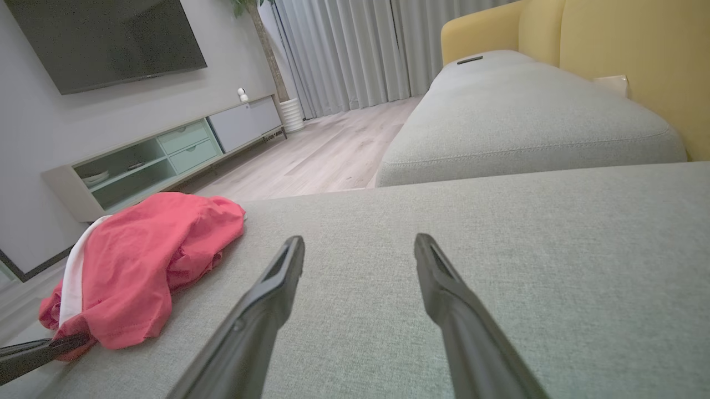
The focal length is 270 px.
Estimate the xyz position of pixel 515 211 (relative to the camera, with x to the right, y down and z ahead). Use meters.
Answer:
(0.151, -0.009, 0.256)

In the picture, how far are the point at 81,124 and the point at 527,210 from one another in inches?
100.22

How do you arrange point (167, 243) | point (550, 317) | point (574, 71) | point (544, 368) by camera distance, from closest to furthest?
point (544, 368), point (550, 317), point (167, 243), point (574, 71)

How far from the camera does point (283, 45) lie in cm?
367.8

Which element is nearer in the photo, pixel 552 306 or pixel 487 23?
pixel 552 306

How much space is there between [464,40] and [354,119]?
1.307 m

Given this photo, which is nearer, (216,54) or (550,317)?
(550,317)

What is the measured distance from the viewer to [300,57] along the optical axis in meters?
3.705

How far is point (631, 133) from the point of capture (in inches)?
17.36

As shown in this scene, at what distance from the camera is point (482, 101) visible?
717 millimetres

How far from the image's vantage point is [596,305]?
0.157m

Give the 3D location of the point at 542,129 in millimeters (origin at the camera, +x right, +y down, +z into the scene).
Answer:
(352, -173, 504)

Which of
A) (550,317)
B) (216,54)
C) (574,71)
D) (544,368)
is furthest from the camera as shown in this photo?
(216,54)

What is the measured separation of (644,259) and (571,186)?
126 millimetres

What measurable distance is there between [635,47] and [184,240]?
985 millimetres

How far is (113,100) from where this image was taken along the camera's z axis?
6.253ft

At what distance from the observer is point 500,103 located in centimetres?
66.4

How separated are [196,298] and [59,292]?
0.192 meters

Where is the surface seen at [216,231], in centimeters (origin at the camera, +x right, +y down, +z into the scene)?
(-17.0, 1.2, 33.2)

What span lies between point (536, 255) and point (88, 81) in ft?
8.448

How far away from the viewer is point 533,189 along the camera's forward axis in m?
0.291

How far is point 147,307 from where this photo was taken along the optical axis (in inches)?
9.56

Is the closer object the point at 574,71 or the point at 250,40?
the point at 574,71
